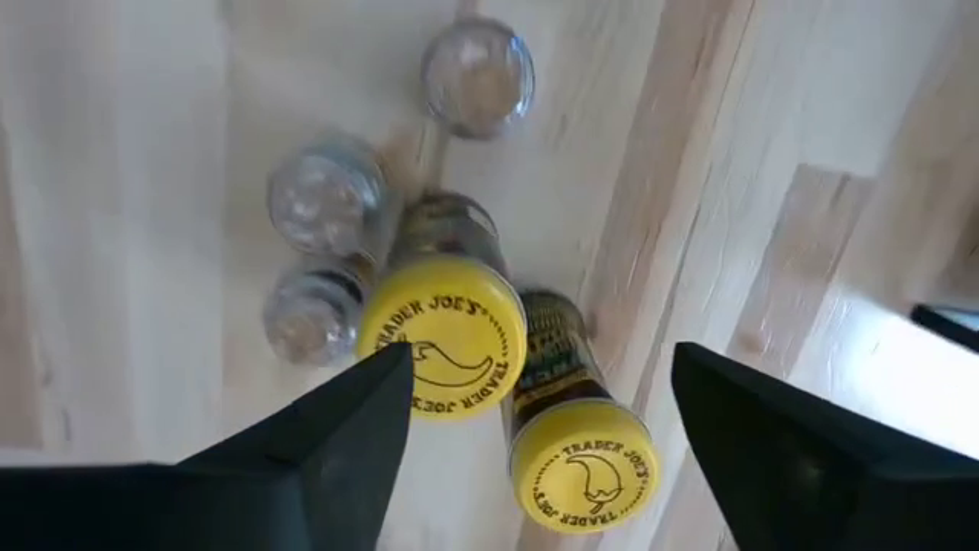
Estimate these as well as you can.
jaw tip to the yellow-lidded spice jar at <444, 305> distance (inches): 1.5
